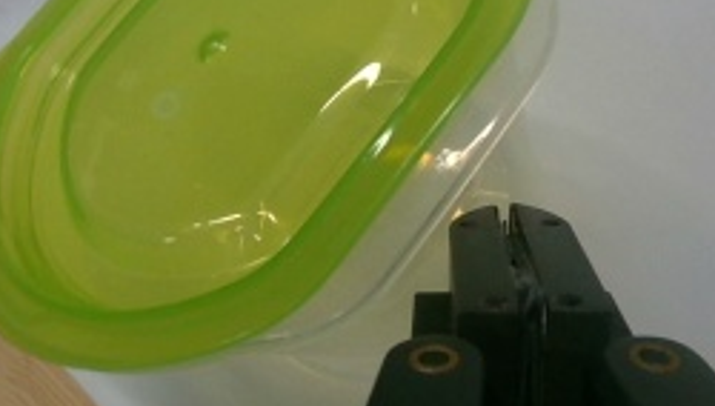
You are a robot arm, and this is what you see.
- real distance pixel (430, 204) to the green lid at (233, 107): 0.072 meters
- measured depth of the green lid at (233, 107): 0.191 meters
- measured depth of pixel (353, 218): 0.153 meters
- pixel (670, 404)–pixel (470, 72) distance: 0.109 meters
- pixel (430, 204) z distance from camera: 0.151 meters
